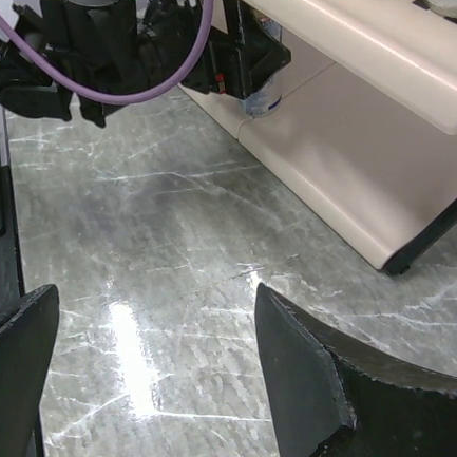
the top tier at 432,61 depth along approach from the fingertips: 155 mm
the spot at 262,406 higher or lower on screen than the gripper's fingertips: Lower
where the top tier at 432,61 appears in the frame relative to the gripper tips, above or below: Above
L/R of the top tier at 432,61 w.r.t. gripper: Right
